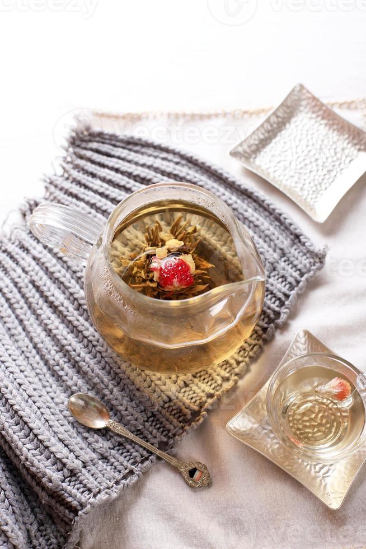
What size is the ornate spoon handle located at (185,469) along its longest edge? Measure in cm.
Roughly 8.2 cm at its longest.
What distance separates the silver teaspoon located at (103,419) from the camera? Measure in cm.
Roughly 57.2 cm from the viewpoint.
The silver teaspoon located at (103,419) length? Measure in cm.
Approximately 11.3 cm.
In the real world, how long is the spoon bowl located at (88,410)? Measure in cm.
About 3.1 cm.
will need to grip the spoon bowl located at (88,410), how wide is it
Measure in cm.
Just about 2.0 cm.
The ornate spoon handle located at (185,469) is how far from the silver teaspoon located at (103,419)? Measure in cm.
My estimate is 6.6 cm.
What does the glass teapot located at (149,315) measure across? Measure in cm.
About 12.0 cm.
